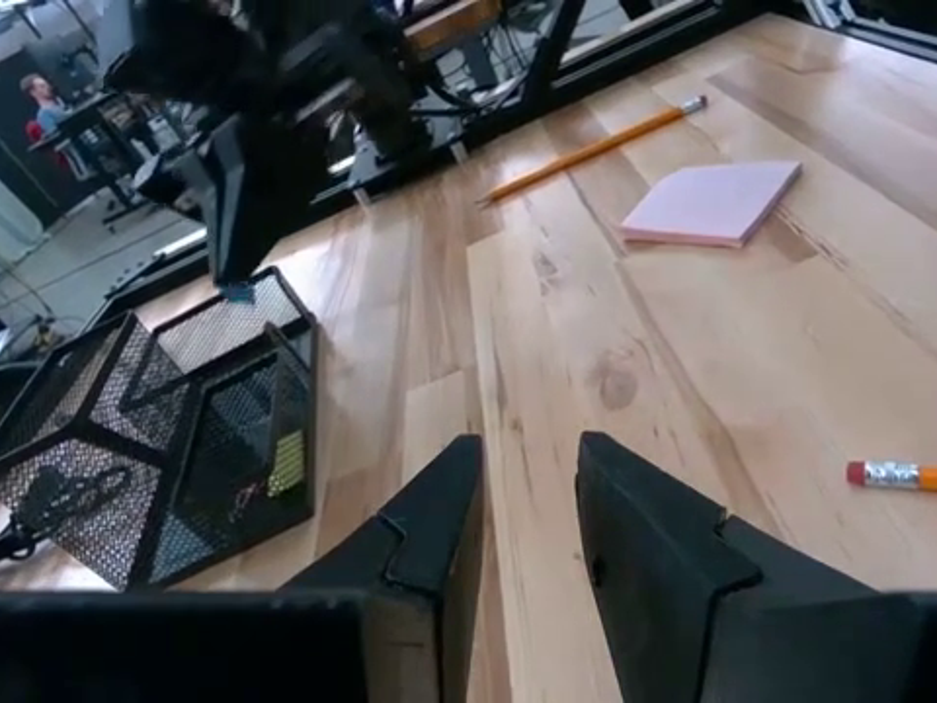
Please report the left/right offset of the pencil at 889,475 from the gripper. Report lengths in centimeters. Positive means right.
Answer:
12.1
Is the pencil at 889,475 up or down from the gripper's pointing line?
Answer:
down
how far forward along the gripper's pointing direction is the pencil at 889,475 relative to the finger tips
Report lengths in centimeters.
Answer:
8.2
